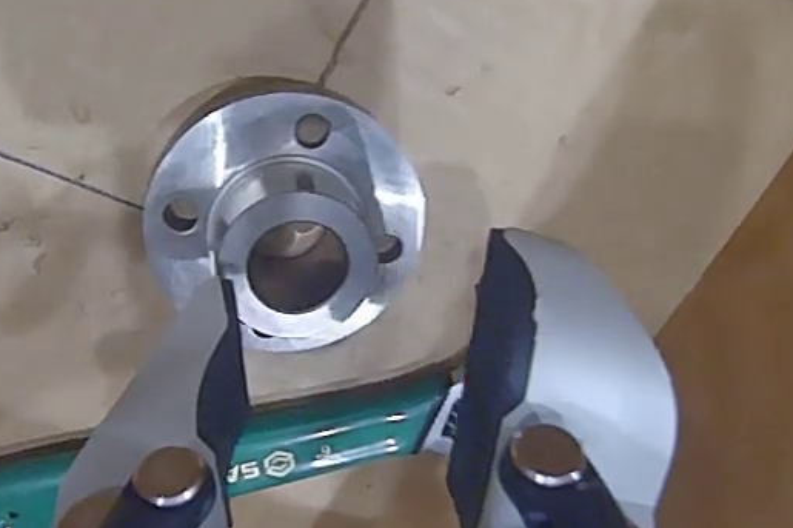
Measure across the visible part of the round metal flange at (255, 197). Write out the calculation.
Physical size ≈ 5.4 cm
Opposite edges: (168, 146), (401, 283)
Size in pixels = √((401 − 168)² + (283 − 146)²) = 270 px
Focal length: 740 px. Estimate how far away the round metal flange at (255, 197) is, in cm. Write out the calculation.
Distance from the camera = focal length × physical size / size in pixels = 740 × 5.4 / 270 = 14.8 cm
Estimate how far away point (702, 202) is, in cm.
18.1
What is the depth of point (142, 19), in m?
0.133
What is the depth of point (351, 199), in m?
0.143
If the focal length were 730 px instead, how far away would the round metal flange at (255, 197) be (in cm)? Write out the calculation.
Distance from the camera = focal length × physical size / size in pixels = 730 × 5.4 / 270 = 14.6 cm
